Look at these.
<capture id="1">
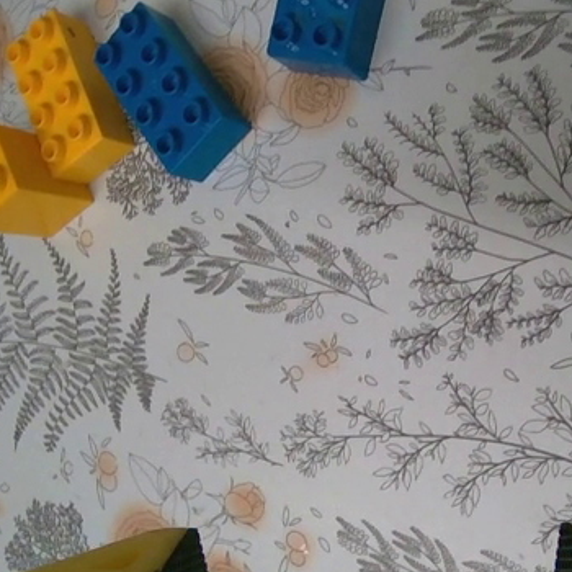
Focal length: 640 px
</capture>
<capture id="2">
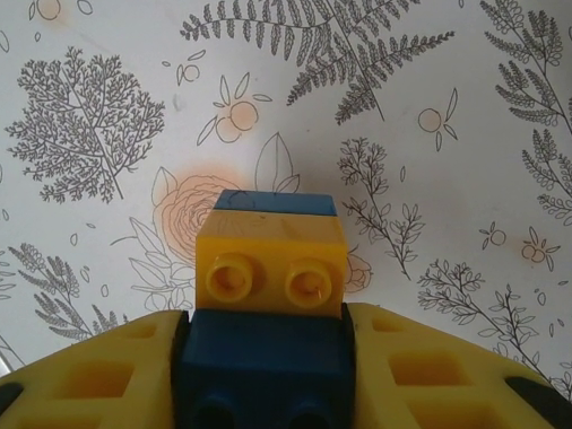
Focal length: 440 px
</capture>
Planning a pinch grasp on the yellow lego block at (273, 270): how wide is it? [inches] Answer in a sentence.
Measured across, the yellow lego block at (273, 270) comes to 1.2in.
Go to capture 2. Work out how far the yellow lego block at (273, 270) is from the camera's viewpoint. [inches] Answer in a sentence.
The depth of the yellow lego block at (273, 270) is 3.5in.
